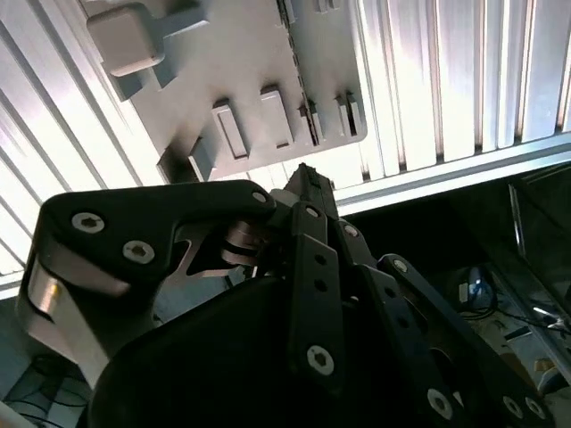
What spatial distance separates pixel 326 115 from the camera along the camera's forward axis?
33.9 cm

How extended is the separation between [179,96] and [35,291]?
0.916 feet

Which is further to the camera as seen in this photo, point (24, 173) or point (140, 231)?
point (24, 173)

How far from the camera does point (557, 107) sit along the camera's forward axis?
1.127 ft

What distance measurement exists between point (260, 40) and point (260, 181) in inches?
5.62

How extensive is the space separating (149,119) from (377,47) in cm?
22.3

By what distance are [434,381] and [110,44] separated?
0.198 metres

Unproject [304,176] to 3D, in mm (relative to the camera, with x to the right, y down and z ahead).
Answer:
(9, -16, 159)

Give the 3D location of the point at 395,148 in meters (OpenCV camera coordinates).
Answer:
(0.116, -0.065, 0.367)

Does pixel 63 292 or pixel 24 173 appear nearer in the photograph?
pixel 63 292

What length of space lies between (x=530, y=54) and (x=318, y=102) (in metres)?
0.195

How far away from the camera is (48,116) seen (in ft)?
1.125

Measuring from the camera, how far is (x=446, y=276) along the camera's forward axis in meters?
1.072

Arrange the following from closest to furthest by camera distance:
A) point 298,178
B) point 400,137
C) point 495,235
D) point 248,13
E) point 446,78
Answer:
point 298,178 < point 248,13 < point 446,78 < point 400,137 < point 495,235

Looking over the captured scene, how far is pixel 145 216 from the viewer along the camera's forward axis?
8.5 cm

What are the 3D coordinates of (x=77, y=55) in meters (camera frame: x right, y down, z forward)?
(-0.185, -0.139, 0.313)

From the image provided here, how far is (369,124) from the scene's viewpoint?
35.1cm

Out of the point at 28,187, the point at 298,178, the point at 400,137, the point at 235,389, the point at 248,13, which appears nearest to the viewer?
the point at 235,389

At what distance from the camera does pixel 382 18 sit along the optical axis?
0.980 feet

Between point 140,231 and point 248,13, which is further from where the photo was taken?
point 248,13

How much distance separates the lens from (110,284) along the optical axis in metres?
0.071

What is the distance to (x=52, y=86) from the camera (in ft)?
1.074

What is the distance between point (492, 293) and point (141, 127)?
114.5 centimetres
